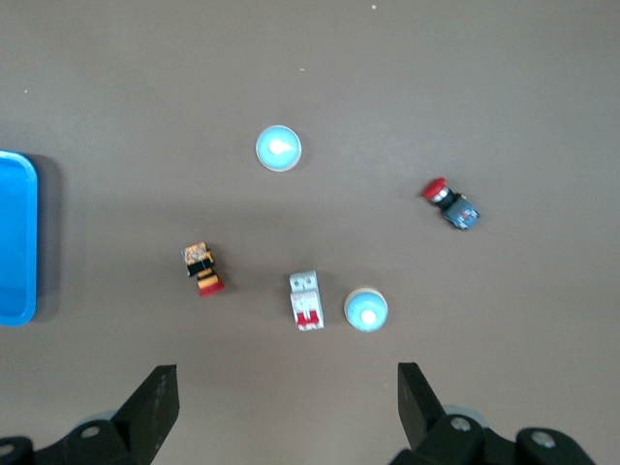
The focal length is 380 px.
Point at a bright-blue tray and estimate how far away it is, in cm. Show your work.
Pixel: (17, 174)
Edge pixels: (18, 154), (18, 325)
Apparent size = 325 - 154 = 171 px
Actual size ~ 25.6 cm
Depth = focal length * actual size / apparent size = 380 * 25.6 / 171 = 56.9 cm
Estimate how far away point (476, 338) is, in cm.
57.4
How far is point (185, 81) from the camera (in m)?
0.535
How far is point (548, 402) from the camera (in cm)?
58.4
